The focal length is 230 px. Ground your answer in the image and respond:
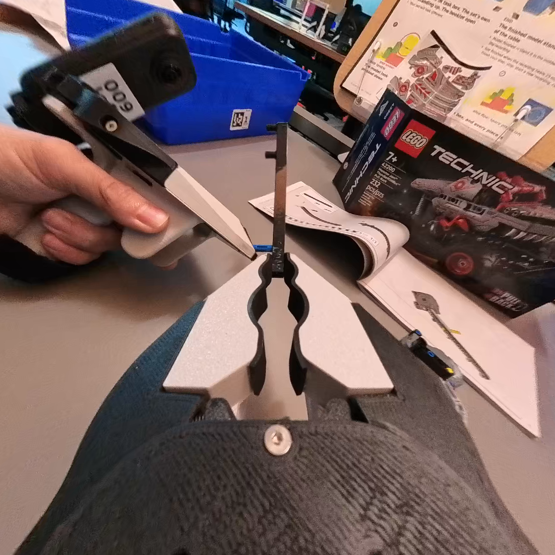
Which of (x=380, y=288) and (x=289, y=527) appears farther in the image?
(x=380, y=288)

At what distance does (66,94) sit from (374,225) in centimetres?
28.1

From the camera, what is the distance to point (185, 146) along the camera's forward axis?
33.3 cm

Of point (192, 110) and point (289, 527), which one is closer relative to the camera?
point (289, 527)

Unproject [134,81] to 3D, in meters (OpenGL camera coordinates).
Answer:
(-0.104, 0.143, -0.170)

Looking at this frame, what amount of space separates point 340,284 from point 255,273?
6.36 inches

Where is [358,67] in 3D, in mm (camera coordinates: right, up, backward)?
(134, 345, -383)

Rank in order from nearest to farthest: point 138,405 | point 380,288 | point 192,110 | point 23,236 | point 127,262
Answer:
point 138,405 < point 23,236 < point 127,262 < point 380,288 < point 192,110

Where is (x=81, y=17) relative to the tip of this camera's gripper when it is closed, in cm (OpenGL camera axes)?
(-26.4, 33.6, -16.1)

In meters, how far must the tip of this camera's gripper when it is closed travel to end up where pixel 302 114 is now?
0.61

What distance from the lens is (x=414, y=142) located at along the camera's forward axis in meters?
0.27

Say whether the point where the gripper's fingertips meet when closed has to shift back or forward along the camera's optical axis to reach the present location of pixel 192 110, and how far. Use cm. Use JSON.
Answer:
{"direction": "forward", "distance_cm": 15.3}

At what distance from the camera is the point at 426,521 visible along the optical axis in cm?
4.0

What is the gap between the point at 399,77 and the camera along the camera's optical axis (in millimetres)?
350

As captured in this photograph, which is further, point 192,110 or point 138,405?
point 192,110

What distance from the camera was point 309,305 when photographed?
9.3 centimetres

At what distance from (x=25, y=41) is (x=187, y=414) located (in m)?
0.67

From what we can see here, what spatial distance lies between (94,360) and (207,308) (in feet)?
0.36

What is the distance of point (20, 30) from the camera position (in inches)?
16.13

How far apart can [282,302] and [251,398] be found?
86 mm

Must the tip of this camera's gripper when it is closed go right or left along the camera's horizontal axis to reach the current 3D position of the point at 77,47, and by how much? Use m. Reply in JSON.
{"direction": "left", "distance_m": 0.130}

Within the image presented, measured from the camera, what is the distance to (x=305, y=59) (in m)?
1.66

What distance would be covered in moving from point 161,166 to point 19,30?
1.987ft

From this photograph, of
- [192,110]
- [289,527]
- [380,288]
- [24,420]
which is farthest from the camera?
[192,110]

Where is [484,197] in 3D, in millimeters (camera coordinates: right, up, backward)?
(229, 89, -258)

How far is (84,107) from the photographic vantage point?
4.70 inches

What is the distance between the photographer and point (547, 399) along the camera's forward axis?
0.24 m
